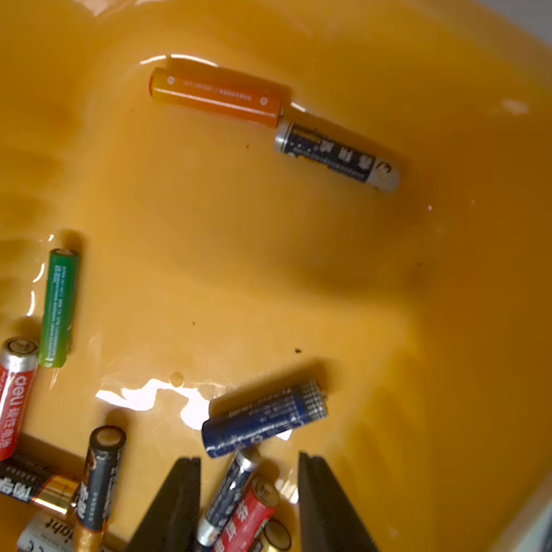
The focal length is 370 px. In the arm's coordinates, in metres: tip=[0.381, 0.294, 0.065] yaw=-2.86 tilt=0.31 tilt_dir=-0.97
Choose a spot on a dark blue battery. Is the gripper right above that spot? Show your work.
Dark blue battery: pixel (290, 408)
Going straight down, the gripper lands at: (257, 381)
Error right in the picture ≈ 0.012 m
Error up in the picture ≈ -0.005 m
Picture right, in the arm's axes = (cos(yaw), sin(yaw)) = (cos(-2.86), sin(-2.86)) = (-0.961, -0.278)
Picture up, in the arm's axes = (-sin(yaw), cos(yaw)) = (0.278, -0.961)
Move = error right × picture right + error up × picture up = 0.012 × (-0.961, -0.278) + (-0.005) × (0.278, -0.961) = (-0.013, 0.001) m
Goal = tip + move = (0.381, 0.294) + (-0.013, 0.001) = (0.368, 0.295) m
Distance to move = √((-0.013)² + 0.001²) = 0.013 m
Lined up (within 0.02 m)? 0.013 < 0.02, so yes
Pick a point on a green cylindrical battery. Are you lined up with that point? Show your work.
Green cylindrical battery: pixel (61, 286)
Going straight down, the gripper lands at: (257, 381)
Error right in the picture ≈ -0.072 m
Error up in the picture ≈ 0.035 m
Picture right, in the arm's axes = (cos(yaw), sin(yaw)) = (cos(-2.86), sin(-2.86)) = (-0.961, -0.278)
Picture up, in the arm's axes = (-sin(yaw), cos(yaw)) = (0.278, -0.961)
Move = error right × picture right + error up × picture up = -0.072 × (-0.961, -0.278) + 0.035 × (0.278, -0.961) = (0.079, -0.014) m
Goal = tip + move = (0.381, 0.294) + (0.079, -0.014) = (0.460, 0.280) m
Distance to move = √(0.079² + (-0.014)²) = 0.080 m
Lined up (within 0.02 m)? 0.080 ≥ 0.02, so no
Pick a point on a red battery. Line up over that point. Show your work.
Red battery: pixel (17, 367)
Going straight down, the gripper lands at: (257, 381)
Error right in the picture ≈ -0.091 m
Error up in the picture ≈ 0.006 m
Picture right, in the arm's axes = (cos(yaw), sin(yaw)) = (cos(-2.86), sin(-2.86)) = (-0.961, -0.278)
Picture up, in the arm's axes = (-sin(yaw), cos(yaw)) = (0.278, -0.961)
Move = error right × picture right + error up × picture up = -0.091 × (-0.961, -0.278) + 0.006 × (0.278, -0.961) = (0.089, 0.020) m
Goal = tip + move = (0.381, 0.294) + (0.089, 0.020) = (0.470, 0.314) m
Distance to move = √(0.089² + 0.020²) = 0.091 m
Lined up before the move (within 0.02 m)? 0.091 ≥ 0.02, so no
